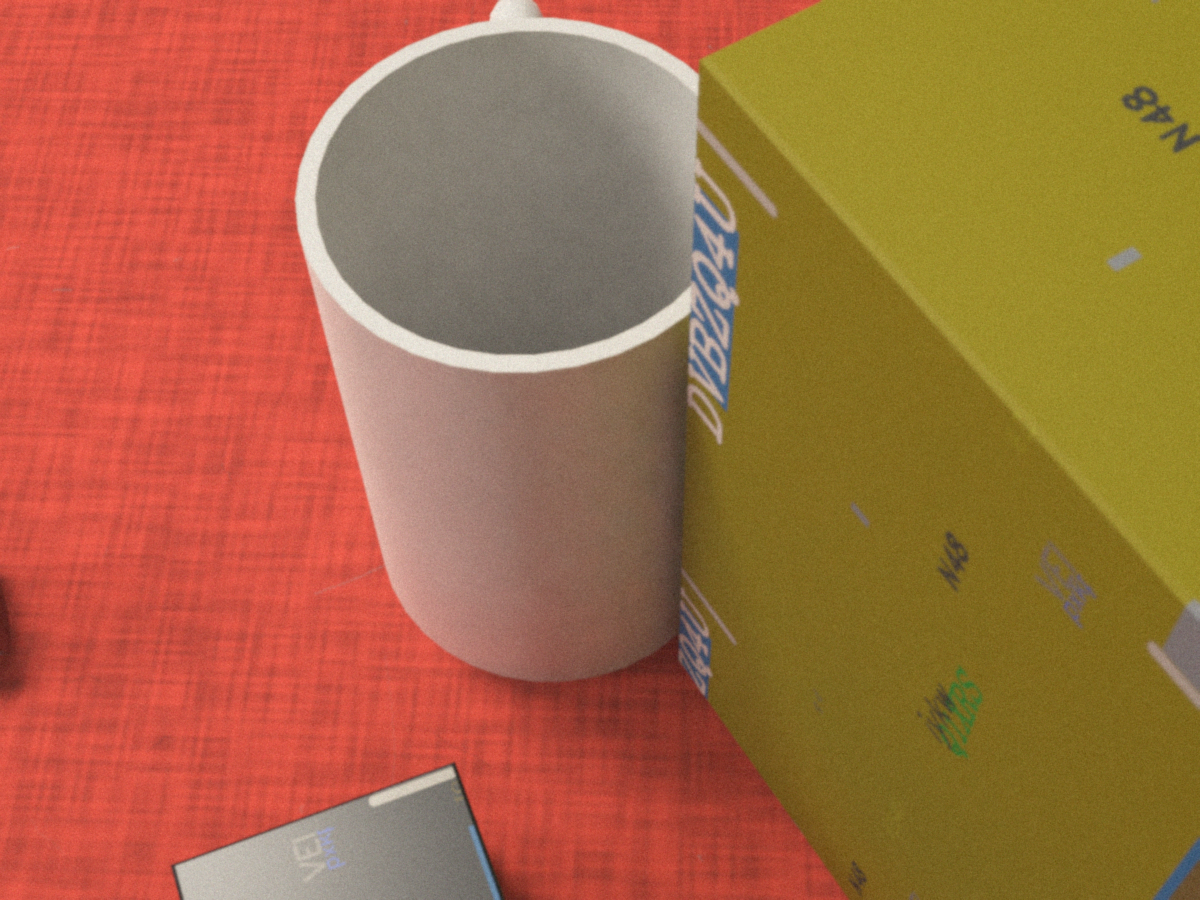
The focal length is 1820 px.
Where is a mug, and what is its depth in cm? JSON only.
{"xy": [516, 253], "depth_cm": 35.1}
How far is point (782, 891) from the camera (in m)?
0.334
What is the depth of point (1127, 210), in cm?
20.2
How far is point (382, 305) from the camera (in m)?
0.336
